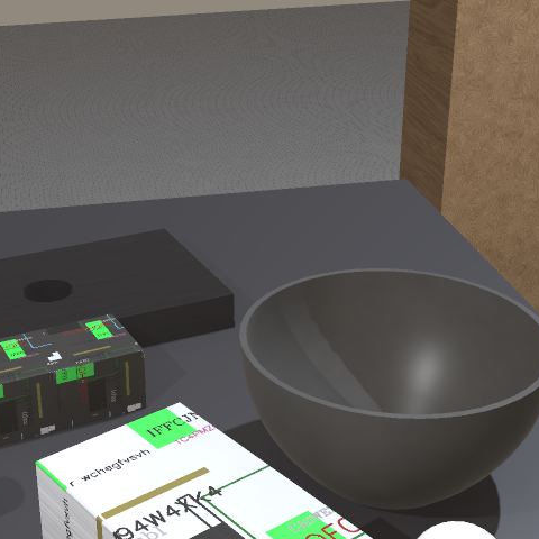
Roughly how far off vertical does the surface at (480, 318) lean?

9 deg

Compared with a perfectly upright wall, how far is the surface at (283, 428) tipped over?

16 deg

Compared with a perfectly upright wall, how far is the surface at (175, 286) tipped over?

90 deg

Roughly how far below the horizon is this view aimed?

25 deg

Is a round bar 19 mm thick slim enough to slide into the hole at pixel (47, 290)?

yes

